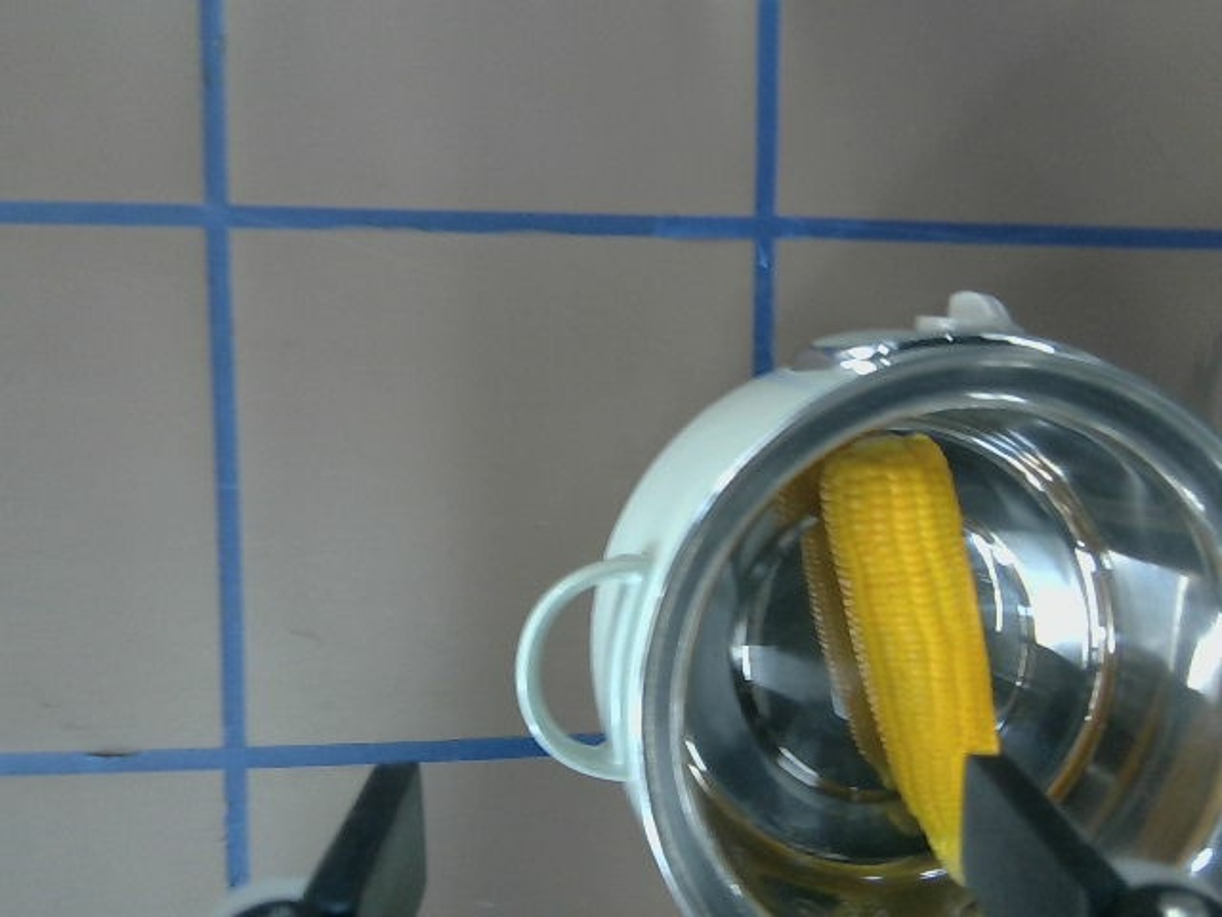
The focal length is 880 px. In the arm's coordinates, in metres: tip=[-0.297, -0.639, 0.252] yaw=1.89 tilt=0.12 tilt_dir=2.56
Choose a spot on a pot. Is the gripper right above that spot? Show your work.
Pot: pixel (1089, 478)
Where the gripper would land: (618, 629)
Offset right in the picture ~ 0.186 m
Offset up in the picture ~ 0.044 m
Picture right, in the arm's axes = (cos(yaw), sin(yaw)) = (cos(1.89), sin(1.89)) = (-0.314, 0.949)
Picture up, in the arm's axes = (-sin(yaw), cos(yaw)) = (-0.949, -0.314)
Move = offset right * picture right + offset up * picture up = 0.186 * (-0.314, 0.949) + 0.044 * (-0.949, -0.314) = (-0.100, 0.163) m
Goal = tip + move = (-0.297, -0.639) + (-0.100, 0.163) = (-0.397, -0.476) m
Distance to move = sqrt((-0.100)**2 + 0.163**2) = 0.191 m
Lined up (within 0.02 m)? 0.191 >= 0.02, so no
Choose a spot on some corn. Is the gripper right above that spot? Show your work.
Corn: pixel (888, 505)
Where the gripper would land: (618, 629)
Offset right in the picture ~ 0.101 m
Offset up in the picture ~ 0.036 m
Picture right, in the arm's axes = (cos(yaw), sin(yaw)) = (cos(1.89), sin(1.89)) = (-0.314, 0.949)
Picture up, in the arm's axes = (-sin(yaw), cos(yaw)) = (-0.949, -0.314)
Move = offset right * picture right + offset up * picture up = 0.101 * (-0.314, 0.949) + 0.036 * (-0.949, -0.314) = (-0.066, 0.085) m
Goal = tip + move = (-0.297, -0.639) + (-0.066, 0.085) = (-0.363, -0.554) m
Distance to move = sqrt((-0.066)**2 + 0.085**2) = 0.108 m
Lined up (within 0.02 m)? 0.108 >= 0.02, so no
